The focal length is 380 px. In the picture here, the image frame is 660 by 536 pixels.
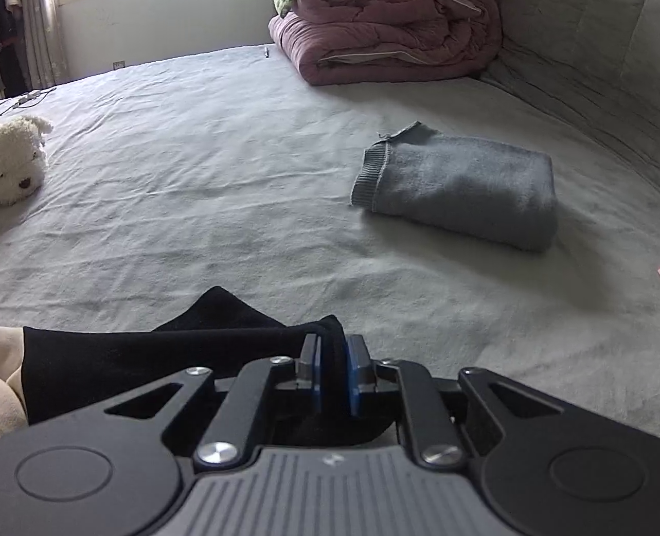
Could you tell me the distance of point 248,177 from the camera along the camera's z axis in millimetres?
449

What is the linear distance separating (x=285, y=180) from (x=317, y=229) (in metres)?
0.105

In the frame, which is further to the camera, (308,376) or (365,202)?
(365,202)

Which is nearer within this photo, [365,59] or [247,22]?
[365,59]

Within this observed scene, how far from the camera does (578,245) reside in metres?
0.339

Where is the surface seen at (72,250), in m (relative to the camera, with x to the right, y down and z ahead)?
(-0.280, -0.016, 0.347)

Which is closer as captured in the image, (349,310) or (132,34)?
(349,310)

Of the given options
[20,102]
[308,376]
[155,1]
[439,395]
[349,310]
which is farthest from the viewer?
[155,1]

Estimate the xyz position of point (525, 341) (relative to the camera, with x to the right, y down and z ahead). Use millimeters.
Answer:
(148, 57, 260)

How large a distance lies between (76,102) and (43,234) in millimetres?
775

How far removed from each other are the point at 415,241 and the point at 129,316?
26.3cm

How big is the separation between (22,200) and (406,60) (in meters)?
0.822

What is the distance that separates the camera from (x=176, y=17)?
1.872m

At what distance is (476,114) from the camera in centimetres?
61.5

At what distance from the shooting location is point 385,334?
271 mm

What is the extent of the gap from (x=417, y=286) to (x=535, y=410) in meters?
0.241

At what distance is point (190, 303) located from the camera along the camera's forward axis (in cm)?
29.5

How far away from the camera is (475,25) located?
752mm

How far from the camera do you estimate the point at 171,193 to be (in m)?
0.425

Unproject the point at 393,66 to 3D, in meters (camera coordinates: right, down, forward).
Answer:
(0.146, -0.458, 0.779)

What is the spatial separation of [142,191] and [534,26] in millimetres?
862

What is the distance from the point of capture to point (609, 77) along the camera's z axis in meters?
0.497

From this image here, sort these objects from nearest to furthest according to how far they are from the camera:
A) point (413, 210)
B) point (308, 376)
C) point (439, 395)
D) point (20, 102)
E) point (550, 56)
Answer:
point (439, 395), point (308, 376), point (413, 210), point (550, 56), point (20, 102)
